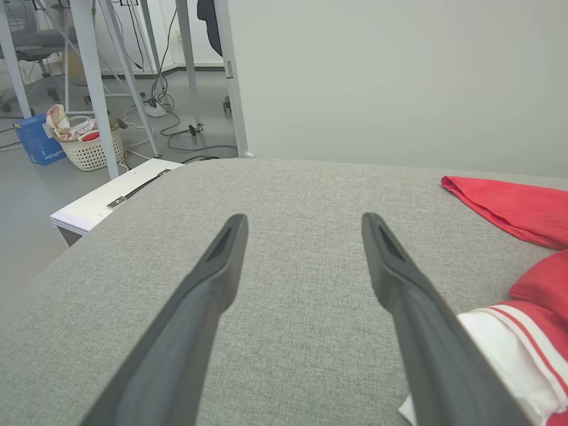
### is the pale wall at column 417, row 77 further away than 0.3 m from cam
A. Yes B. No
A

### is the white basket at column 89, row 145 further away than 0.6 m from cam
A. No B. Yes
B

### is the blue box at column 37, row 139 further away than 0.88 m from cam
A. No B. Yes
B

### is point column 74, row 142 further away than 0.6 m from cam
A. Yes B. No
A

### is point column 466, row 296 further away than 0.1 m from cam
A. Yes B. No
A

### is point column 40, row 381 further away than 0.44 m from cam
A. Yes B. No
B

